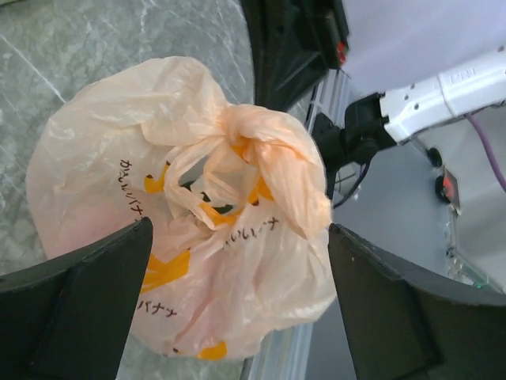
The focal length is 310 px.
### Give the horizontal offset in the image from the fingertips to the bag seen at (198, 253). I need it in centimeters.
4 cm to the left

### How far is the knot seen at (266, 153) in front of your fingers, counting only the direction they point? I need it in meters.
0.07 m

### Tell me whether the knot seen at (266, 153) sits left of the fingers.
Nope

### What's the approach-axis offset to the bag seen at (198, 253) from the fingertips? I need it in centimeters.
3 cm

